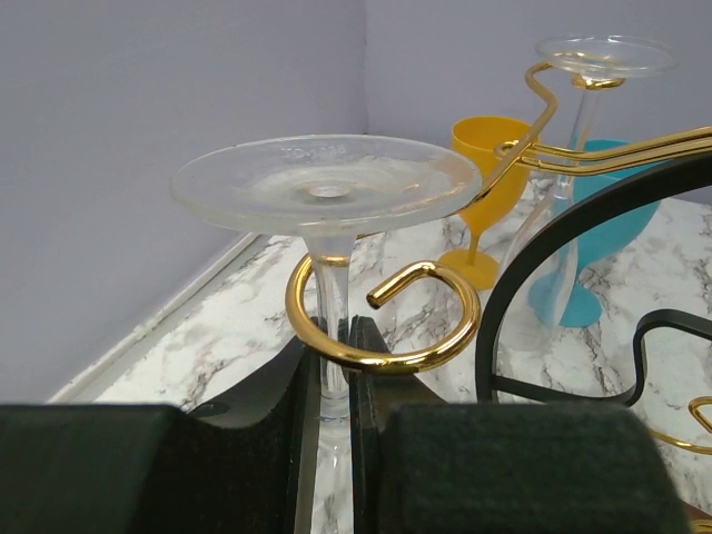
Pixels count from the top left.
Query: Camera distance of the surface at [92, 243]?
Result: ~382 mm
Query: How far into the scene is the surface at [219, 270], counting from the camera?
Result: ~517 mm
Query: Distance, the surface at [437, 248] to the surface at [365, 282]?
Result: ~109 mm
Query: What's the camera's distance to the surface at [437, 248]?
Result: ~542 mm
Query: Estimate how far the surface at [87, 234] lies from the surface at [186, 229] in the physical scene.
Result: ~115 mm
Query: In this picture, how far from the camera is the surface at [461, 261]?
Result: ~511 mm
